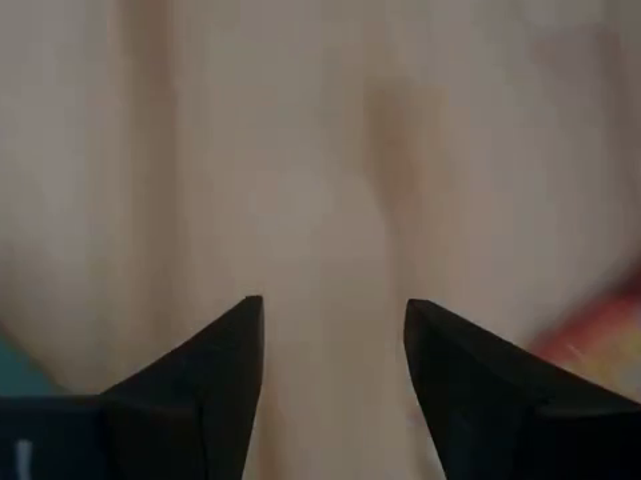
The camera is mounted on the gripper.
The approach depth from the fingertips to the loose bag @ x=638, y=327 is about 0.09 meters.
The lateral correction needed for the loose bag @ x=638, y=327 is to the right.
